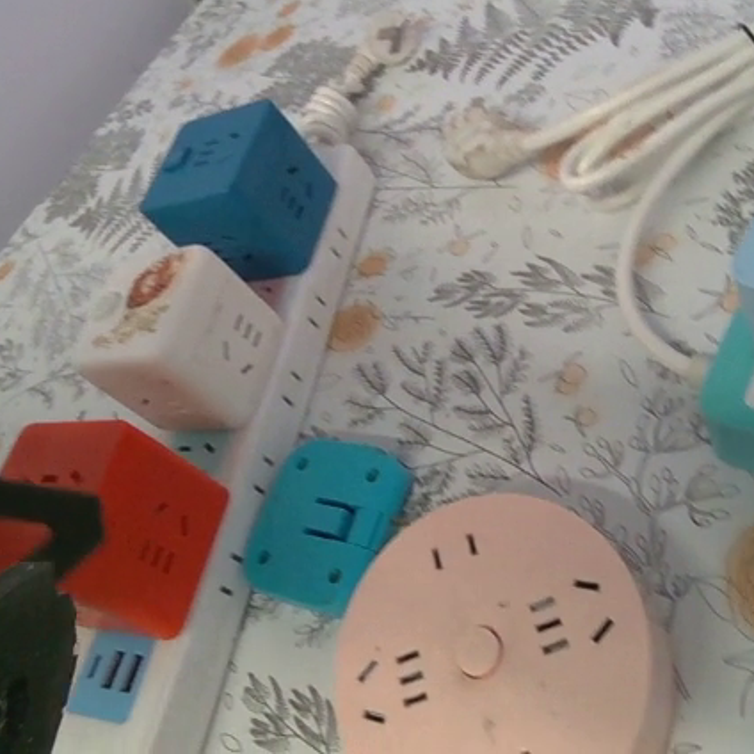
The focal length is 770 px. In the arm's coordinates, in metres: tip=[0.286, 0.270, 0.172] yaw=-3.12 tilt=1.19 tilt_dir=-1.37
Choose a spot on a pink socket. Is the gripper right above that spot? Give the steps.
Pink socket: pixel (504, 648)
Spot straight below the gripper: below the image
Gap right in the image ≈ -0.039 m
Gap up in the image ≈ 0.039 m
Image right, in the arm's axes = (cos(yaw), sin(yaw)) = (cos(-3.12), sin(-3.12)) = (-1.000, -0.022)
Image up, in the arm's axes = (-sin(yaw), cos(yaw)) = (0.022, -1.000)
Move = gap right × image right + gap up × image up = -0.039 × (-1.000, -0.022) + 0.039 × (0.022, -1.000) = (0.040, -0.038) m
New position = tip + move = (0.286, 0.270) + (0.040, -0.038) = (0.326, 0.232) m
Length of the move = √(0.040² + (-0.038)²) = 0.055 m
Lined up (within 0.02 m)? 0.055 ≥ 0.02, so no
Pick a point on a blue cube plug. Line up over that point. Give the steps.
Blue cube plug: pixel (336, 497)
Spot straight below the gripper: below the image
Gap right in the image ≈ -0.109 m
Gap up in the image ≈ 0.108 m
Image right, in the arm's axes = (cos(yaw), sin(yaw)) = (cos(-3.12), sin(-3.12)) = (-1.000, -0.022)
Image up, in the arm's axes = (-sin(yaw), cos(yaw)) = (0.022, -1.000)
Move = gap right × image right + gap up × image up = -0.109 × (-1.000, -0.022) + 0.108 × (0.022, -1.000) = (0.111, -0.106) m
New position = tip + move = (0.286, 0.270) + (0.111, -0.106) = (0.397, 0.164) m
Length of the move = √(0.111² + (-0.106)²) = 0.153 m
Lined up before the move (within 0.02 m)? 0.153 ≥ 0.02, so no
